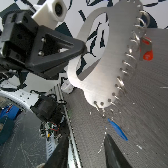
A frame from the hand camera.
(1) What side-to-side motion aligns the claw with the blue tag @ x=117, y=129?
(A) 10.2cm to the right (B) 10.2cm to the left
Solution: (A)
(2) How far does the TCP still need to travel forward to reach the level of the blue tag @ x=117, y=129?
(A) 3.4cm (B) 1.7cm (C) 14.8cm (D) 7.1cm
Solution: (C)
